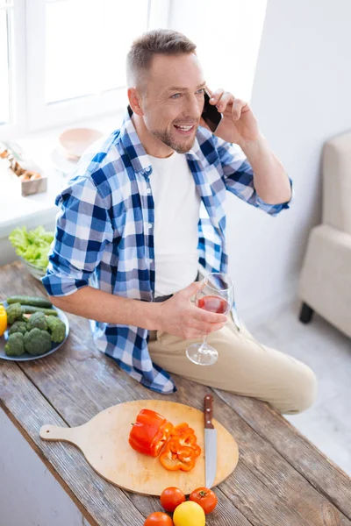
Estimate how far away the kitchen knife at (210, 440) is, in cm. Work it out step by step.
Edge pixels: (209, 393), (211, 488)
True span across the line of sight ≈ 25.6 cm
Span in pixels = √((211 − 209)² + (488 − 393)²) = 95 px
Focal length ≈ 650 px
Depth = focal length × true span ÷ span in pixels = 650 × 25.6 ÷ 95 = 175.2 cm
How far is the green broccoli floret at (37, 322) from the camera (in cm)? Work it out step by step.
Edge pixels: (27, 323), (47, 323)
True span across the line of sight ≈ 6.1 cm
Span in pixels = 47 − 27 = 20 px
Depth = focal length × true span ÷ span in pixels = 650 × 6.1 ÷ 20 = 198.2 cm
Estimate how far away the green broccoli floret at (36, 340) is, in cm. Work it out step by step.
Edge pixels: (23, 342), (51, 342)
True span across the line of sight ≈ 8.5 cm
Span in pixels = 51 − 23 = 28 px
Depth = focal length × true span ÷ span in pixels = 650 × 8.5 ÷ 28 = 197.3 cm
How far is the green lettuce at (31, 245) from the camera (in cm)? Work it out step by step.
Edge pixels: (8, 239), (53, 239)
True span across the line of sight ≈ 15.2 cm
Span in pixels = 53 − 8 = 45 px
Depth = focal length × true span ÷ span in pixels = 650 × 15.2 ÷ 45 = 219.6 cm
